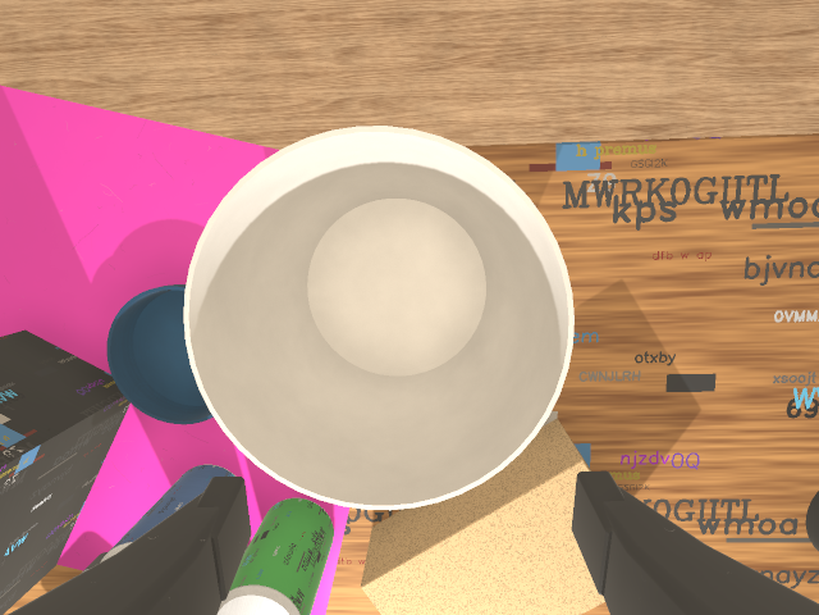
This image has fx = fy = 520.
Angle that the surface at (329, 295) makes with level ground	0 degrees
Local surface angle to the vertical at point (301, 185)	7 degrees
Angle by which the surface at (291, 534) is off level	90 degrees
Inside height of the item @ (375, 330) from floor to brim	0.156 m
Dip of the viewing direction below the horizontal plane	80 degrees
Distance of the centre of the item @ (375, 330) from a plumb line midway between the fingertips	0.026 m
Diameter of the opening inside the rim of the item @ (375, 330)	0.203 m
